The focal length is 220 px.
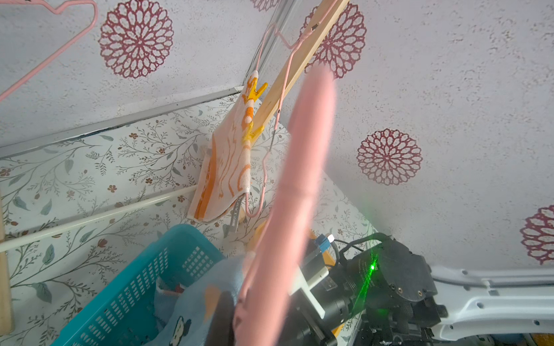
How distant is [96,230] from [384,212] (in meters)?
0.826

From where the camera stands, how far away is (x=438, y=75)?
618mm

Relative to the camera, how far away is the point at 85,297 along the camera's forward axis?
0.315 metres

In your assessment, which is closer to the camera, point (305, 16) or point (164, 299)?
point (164, 299)

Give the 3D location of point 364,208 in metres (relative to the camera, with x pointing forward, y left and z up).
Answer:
(0.855, -0.304, -0.120)

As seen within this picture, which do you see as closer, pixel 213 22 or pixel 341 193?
pixel 213 22

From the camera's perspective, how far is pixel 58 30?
0.321m

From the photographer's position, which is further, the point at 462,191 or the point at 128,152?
the point at 462,191

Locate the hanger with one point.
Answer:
[300,172]

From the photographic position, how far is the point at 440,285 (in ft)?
0.917

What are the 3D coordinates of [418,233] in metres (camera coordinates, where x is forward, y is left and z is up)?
(0.786, -0.442, -0.182)

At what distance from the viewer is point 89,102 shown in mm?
453

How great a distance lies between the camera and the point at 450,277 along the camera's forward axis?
11.36 inches

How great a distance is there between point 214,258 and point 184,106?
1.589 ft

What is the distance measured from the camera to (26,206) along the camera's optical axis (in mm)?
324

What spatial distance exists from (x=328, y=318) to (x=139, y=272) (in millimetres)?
266

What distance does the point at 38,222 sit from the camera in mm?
324

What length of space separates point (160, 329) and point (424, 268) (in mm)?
371
